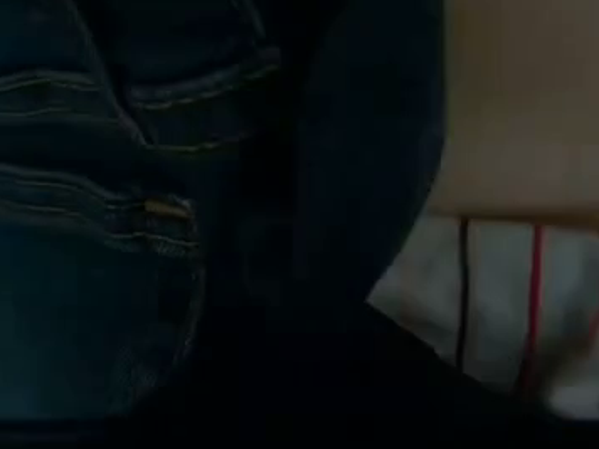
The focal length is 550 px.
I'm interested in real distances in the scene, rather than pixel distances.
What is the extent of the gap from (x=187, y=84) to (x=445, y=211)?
3.69 inches

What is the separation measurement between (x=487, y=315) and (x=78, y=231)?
0.478ft

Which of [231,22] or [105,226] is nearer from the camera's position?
[231,22]

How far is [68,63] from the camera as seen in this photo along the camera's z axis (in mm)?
172

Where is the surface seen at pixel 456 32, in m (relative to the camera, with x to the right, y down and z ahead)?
(0.046, -0.057, 0.165)

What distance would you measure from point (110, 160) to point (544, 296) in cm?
15.1

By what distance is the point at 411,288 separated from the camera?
189mm

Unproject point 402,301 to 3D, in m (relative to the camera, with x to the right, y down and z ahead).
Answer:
(0.034, 0.026, 0.190)

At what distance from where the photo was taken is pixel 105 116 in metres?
0.176

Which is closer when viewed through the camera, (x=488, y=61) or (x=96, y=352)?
(x=488, y=61)

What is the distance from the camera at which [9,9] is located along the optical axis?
17.0 centimetres

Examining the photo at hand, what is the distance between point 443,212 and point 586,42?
0.063 metres

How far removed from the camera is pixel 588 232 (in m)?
0.181

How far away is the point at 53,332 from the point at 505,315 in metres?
0.166

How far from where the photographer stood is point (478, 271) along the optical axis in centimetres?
18.7

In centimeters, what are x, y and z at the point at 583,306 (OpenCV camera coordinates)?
(9.0, 2.6, 18.5)

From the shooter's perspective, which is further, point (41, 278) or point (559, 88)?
point (41, 278)

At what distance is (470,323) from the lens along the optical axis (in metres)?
0.192

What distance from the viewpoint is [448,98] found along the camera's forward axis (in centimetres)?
17.3

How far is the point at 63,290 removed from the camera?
0.659ft

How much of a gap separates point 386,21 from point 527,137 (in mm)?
61
